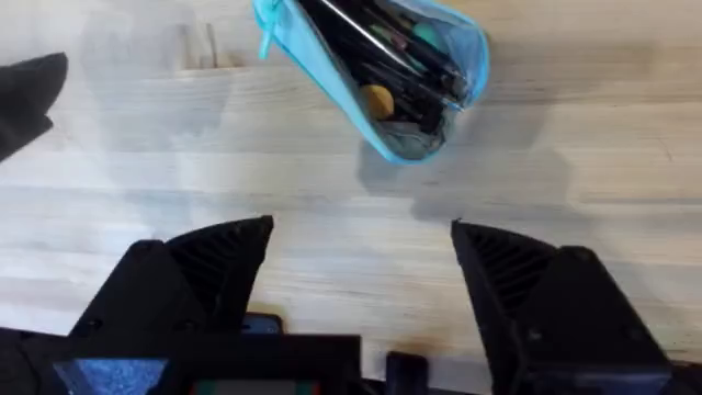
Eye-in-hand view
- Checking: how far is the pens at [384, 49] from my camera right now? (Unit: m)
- 0.348 metres
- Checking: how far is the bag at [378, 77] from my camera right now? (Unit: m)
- 0.358 metres
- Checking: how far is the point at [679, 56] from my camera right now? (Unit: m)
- 0.332 metres
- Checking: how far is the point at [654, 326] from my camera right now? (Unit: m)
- 0.388 metres
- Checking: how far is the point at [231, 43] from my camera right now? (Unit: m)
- 0.416 metres
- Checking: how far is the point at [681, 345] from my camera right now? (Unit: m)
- 0.387 metres
